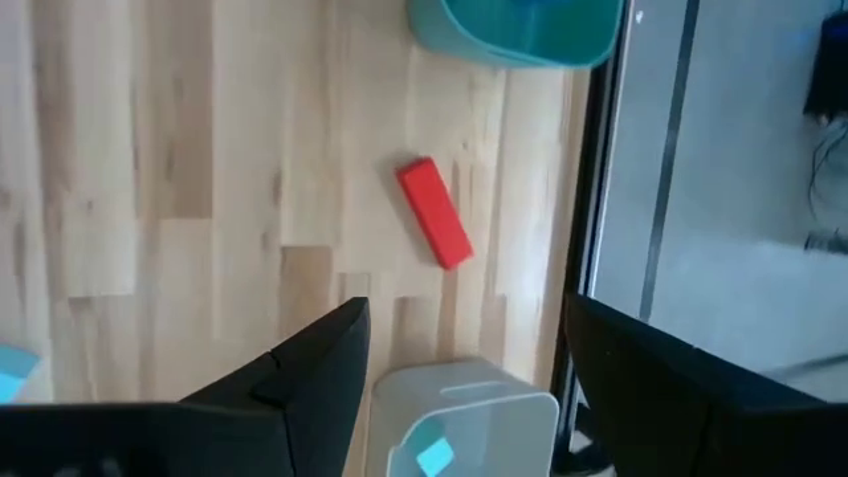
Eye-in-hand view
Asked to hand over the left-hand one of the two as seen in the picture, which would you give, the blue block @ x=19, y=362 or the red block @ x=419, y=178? the blue block
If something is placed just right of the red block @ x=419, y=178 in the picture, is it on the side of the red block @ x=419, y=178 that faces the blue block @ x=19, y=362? no
